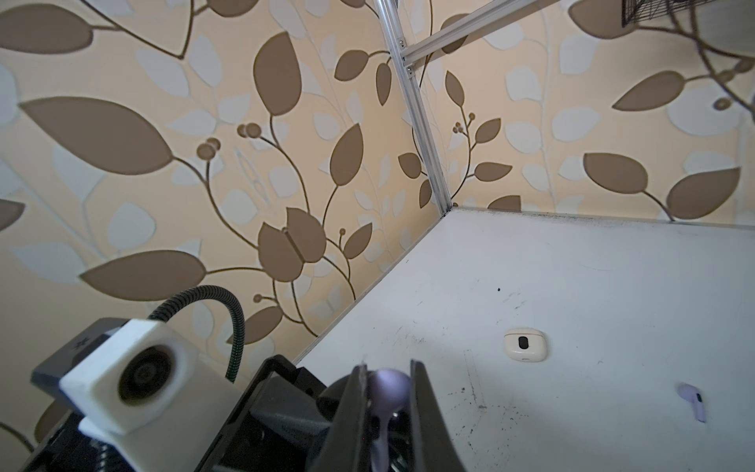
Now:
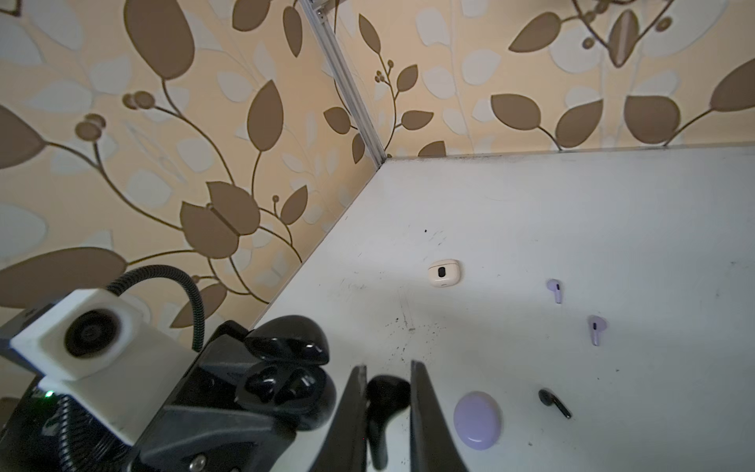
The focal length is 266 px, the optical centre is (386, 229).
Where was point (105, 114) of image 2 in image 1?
[221, 139]
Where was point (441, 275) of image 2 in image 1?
[523, 346]
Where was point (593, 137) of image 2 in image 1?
[723, 211]
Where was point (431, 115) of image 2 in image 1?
[509, 168]
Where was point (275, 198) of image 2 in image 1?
[342, 231]
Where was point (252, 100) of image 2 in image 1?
[338, 139]
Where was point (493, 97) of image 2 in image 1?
[587, 155]
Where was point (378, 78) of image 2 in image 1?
[456, 129]
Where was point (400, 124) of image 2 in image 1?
[472, 174]
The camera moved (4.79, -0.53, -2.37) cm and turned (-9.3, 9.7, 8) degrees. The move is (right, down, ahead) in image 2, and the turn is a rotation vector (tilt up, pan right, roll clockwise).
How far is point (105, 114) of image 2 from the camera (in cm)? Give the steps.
Same point in image 1: (221, 139)
Lens distortion: small, but non-square pixels can throw off triangulation
Depth by eye ≈ 42.0 cm
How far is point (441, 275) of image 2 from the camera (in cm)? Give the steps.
Same point in image 1: (523, 346)
Lens distortion: small
With the camera's turn undone = (523, 346) rotated by (9.3, -9.7, -8) degrees = (475, 277)
Parallax in x = 475 - 441 = 34 px
Pixels from centre = 475 - 386 = 89 px
Depth = (focal length * move right - pixels from centre * move ahead) / parallax = (266 * 4.79 - 89 * (-2.37)) / 34 = (1274.14 - (-210.93)) / 34 = 1485.07 / 34 = 43.7 cm
